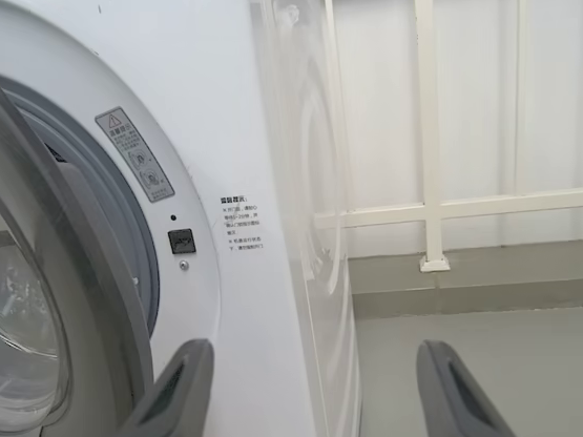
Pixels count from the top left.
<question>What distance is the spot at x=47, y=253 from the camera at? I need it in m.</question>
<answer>0.320</answer>
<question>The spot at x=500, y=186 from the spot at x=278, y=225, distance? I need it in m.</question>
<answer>0.991</answer>
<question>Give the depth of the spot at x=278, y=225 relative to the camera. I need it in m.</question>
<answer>0.424</answer>
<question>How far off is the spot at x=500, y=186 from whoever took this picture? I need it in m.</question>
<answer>1.263</answer>
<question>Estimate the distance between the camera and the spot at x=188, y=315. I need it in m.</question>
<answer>0.482</answer>
